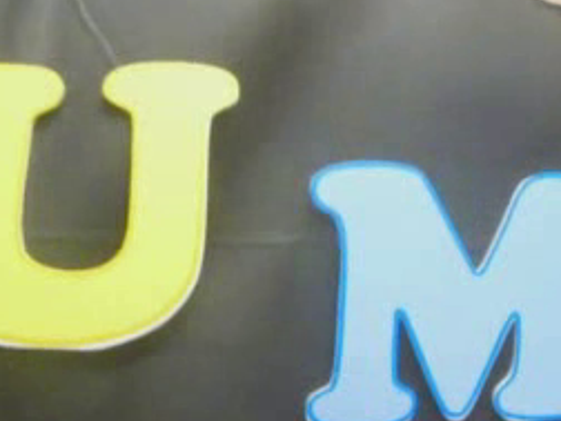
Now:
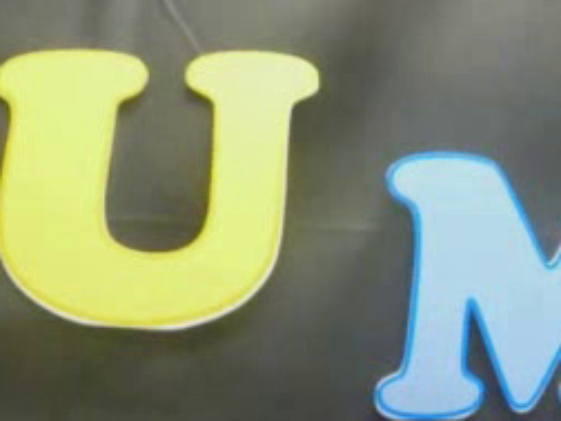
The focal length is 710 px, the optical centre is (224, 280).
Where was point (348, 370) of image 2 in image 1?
[277, 385]
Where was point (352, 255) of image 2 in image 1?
[277, 267]
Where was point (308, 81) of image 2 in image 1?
[228, 91]
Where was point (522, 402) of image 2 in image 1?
[455, 410]
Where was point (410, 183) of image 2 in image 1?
[334, 193]
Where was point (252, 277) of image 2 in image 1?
[175, 292]
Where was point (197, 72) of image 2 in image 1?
[114, 84]
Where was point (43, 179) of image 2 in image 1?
out of view
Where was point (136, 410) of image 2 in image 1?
out of view
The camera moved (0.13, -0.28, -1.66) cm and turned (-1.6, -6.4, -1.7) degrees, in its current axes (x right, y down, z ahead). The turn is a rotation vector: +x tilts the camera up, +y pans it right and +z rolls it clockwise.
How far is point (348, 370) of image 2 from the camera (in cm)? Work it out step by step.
Match in image 1: (277, 385)
Lens distortion: too large to triangulate
Depth ≈ 71.7 cm
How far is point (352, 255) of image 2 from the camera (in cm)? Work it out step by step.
Match in image 1: (277, 267)
Lens distortion: small
With the camera's turn undone = (277, 267) rotated by (1.6, 6.4, 1.7) degrees = (359, 250)
Shift in x = 359 - 352 = 7 px, too small to triangulate
Depth ≈ 73.2 cm
